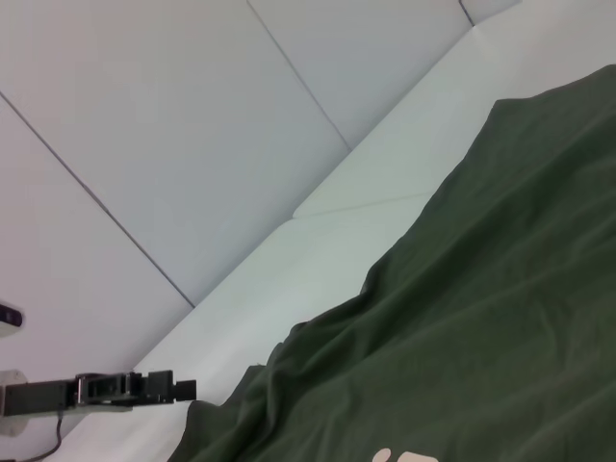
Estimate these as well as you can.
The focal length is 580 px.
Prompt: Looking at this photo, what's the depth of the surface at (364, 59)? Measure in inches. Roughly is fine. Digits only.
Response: 41

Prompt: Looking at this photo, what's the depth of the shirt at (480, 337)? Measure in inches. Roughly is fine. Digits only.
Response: 15

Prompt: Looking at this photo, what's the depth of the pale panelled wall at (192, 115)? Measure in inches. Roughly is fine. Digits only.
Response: 35

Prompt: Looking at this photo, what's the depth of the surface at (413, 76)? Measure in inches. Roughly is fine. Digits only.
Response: 43

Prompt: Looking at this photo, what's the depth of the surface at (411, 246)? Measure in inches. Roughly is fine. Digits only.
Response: 22

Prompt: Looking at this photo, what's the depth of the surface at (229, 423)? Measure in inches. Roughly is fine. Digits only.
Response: 19

